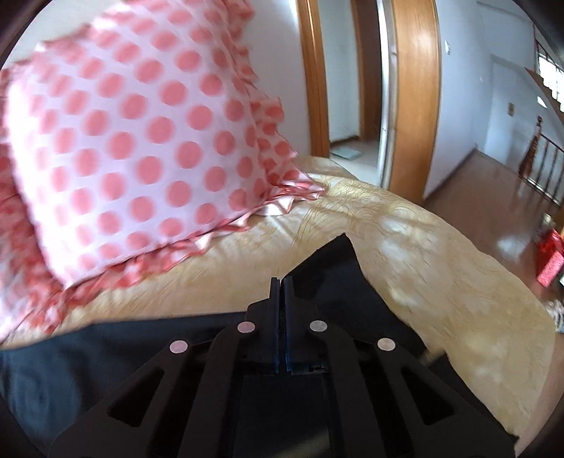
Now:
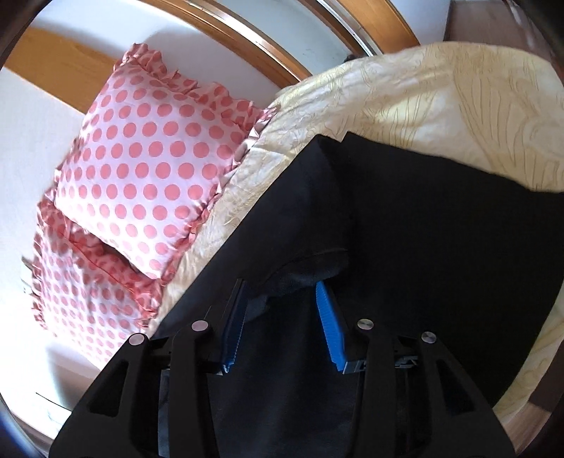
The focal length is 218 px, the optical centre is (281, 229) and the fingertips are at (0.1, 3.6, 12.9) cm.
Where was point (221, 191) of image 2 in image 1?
[204, 249]
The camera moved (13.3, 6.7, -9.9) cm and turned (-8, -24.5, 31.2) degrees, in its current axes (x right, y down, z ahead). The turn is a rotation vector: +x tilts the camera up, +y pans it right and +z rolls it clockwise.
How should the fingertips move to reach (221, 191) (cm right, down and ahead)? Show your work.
Same point in image 1: (204, 249)
Lens distortion: small
Without the rotation = (204, 249) rotated by (8, 24.5, -31.2) degrees = (308, 230)
Disparity in x = 308 - 221 = 87 px
Pixels from centre = 308 - 281 = 27 px
Depth = (focal length * move right - pixels from centre * move ahead) / disparity = (218 * 13.3 - 27 * (-9.9)) / 87 = (2899.4 - (-267.3)) / 87 = 3166.7 / 87 = 36.4 cm
Right of the camera ~ -10.3 cm
Down from the camera ~ -6.5 cm
From the fingertips = (right, down, depth) - fingertips = (-10.3, -6.5, 36.4) - (0.1, 3.6, 12.9) = (-10.4, -10.1, 23.5) cm
Would the fingertips close on that exact spot? no
